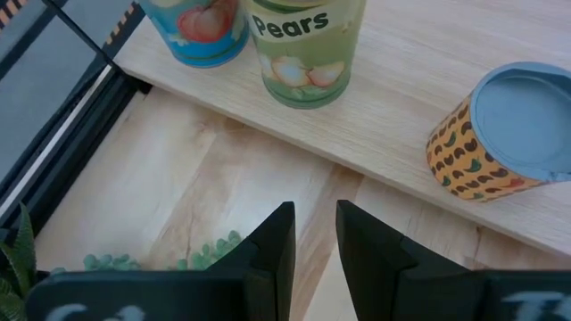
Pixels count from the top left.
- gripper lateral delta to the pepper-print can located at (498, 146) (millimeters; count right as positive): 95
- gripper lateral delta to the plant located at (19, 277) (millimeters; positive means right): -156
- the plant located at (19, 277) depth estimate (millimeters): 155
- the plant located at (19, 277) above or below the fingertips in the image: below
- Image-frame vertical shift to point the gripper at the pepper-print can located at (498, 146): up
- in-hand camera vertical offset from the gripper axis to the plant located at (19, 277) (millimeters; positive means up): -56
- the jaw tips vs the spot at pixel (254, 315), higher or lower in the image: higher
